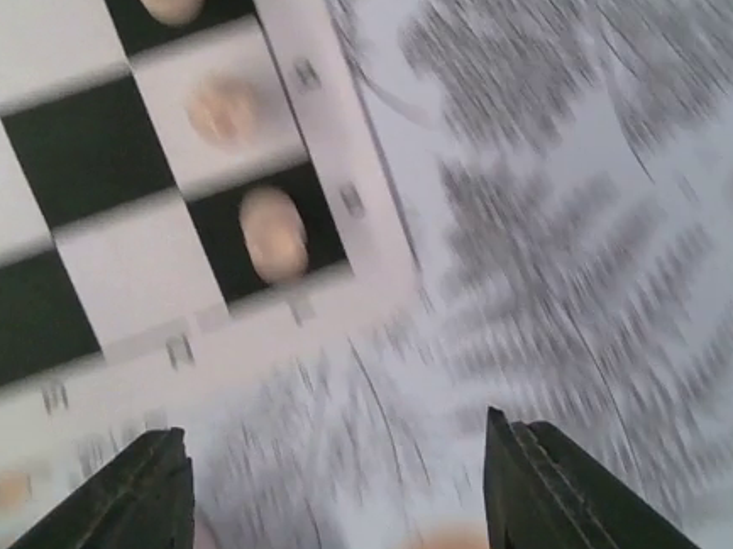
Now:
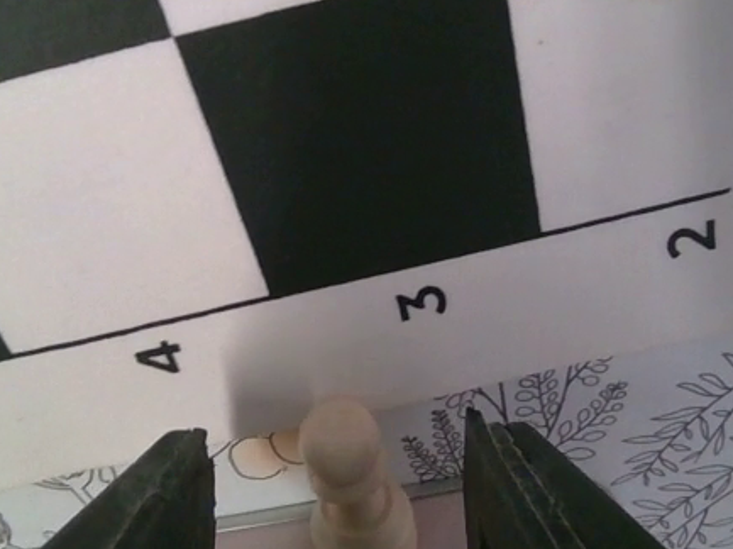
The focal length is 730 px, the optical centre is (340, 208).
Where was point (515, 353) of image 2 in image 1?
[111, 422]
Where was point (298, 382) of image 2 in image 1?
[2, 450]
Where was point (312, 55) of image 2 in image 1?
out of view
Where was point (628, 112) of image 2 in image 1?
[128, 297]
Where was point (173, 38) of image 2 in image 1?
out of view
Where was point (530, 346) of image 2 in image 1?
[118, 418]
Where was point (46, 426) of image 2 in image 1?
out of view
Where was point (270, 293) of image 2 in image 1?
out of view
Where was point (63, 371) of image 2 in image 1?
out of view
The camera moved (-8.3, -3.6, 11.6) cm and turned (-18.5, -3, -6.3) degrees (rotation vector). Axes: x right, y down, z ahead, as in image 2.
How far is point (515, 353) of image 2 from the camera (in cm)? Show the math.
Match in image 1: (111, 422)
Lens distortion: small
Corrected for the turn = (111, 422) rotated by (18.5, 3, 6.3) degrees = (151, 157)
Shift in x = 151 − 515 = -364 px
Pixels from centre = 151 − 340 = -189 px
Depth = (focal length × move right − pixels from centre × move ahead) ÷ shift = (730 × (-8.3) − (-189) × 11.6) ÷ (-364) = (-6059 − (-2192.4)) ÷ (-364) = -3866.6 ÷ (-364) = 10.6 cm
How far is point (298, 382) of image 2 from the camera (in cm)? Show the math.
Match in image 1: (2, 450)
Lens distortion: small
Corrected for the turn = (2, 450) rotated by (18.5, 3, 6.3) degrees = (51, 170)
Shift in x = 51 − 298 = -247 px
Pixels from centre = 51 − 340 = -289 px
Depth = (focal length × move right − pixels from centre × move ahead) ÷ shift = (730 × (-8.3) − (-289) × 11.6) ÷ (-247) = (-6059 − (-3352.4)) ÷ (-247) = -2706.6 ÷ (-247) = 11.0 cm
